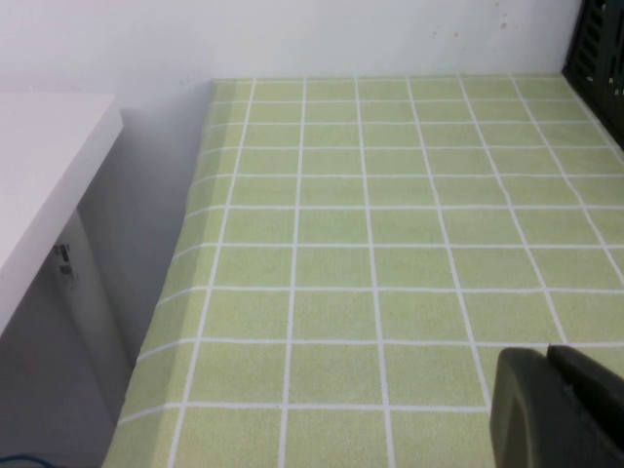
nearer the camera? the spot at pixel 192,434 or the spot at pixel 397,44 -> The spot at pixel 192,434 is the nearer one.
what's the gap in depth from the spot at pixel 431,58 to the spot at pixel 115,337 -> It's 5.5 inches deeper.
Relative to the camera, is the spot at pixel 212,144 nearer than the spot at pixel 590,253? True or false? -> false
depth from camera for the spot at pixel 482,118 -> Around 20.5 inches.
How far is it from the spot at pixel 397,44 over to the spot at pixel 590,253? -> Close to 11.8 inches.
